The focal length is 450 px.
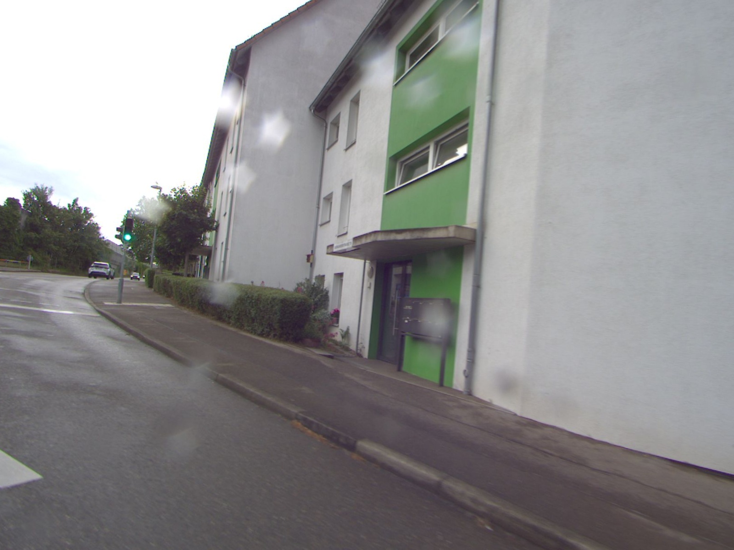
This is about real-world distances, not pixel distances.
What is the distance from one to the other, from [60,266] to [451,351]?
74069 millimetres

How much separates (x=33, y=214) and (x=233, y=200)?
53223 millimetres

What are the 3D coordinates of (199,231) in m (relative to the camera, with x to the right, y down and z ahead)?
(-8.13, -2.05, 21.95)

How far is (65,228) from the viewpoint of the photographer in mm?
66765

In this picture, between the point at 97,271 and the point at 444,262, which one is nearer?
the point at 444,262

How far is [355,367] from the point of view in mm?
9188

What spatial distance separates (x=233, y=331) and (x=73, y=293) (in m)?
12.6

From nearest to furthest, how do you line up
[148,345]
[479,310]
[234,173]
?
[479,310] < [148,345] < [234,173]

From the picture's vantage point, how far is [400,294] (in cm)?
1138

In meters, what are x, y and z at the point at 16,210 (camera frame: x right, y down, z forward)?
(-39.25, -7.01, 50.26)

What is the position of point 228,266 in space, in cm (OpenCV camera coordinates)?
(-497, -27, 1617)

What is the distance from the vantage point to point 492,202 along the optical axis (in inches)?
293

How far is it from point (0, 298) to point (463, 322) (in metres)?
13.8

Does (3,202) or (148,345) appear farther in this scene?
(3,202)

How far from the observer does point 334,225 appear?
15026 millimetres

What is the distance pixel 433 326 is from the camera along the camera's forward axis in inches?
323

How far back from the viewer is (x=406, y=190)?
34.1ft

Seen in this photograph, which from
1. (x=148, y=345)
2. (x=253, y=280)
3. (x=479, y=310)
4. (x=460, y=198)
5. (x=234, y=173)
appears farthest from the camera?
(x=234, y=173)

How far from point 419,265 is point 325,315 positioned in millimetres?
5323

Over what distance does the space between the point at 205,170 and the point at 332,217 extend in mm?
19032

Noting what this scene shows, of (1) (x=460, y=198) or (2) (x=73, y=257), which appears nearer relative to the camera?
(1) (x=460, y=198)

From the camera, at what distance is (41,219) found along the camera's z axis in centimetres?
5574

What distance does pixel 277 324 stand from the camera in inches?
419
